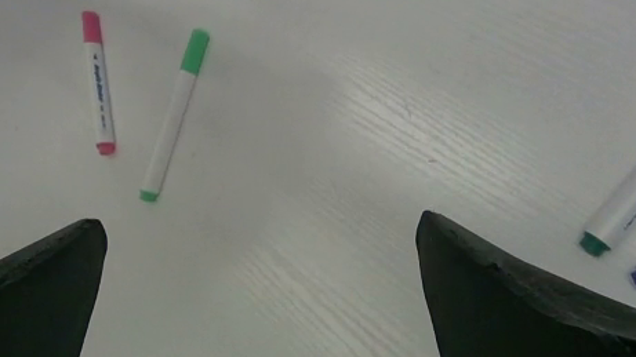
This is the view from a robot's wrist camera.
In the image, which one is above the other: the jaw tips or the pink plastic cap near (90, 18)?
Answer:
the pink plastic cap near (90, 18)
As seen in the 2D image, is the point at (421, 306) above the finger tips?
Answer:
no
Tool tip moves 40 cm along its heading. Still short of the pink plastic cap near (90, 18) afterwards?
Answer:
no
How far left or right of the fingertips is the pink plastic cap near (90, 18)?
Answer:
14.3 cm to the left
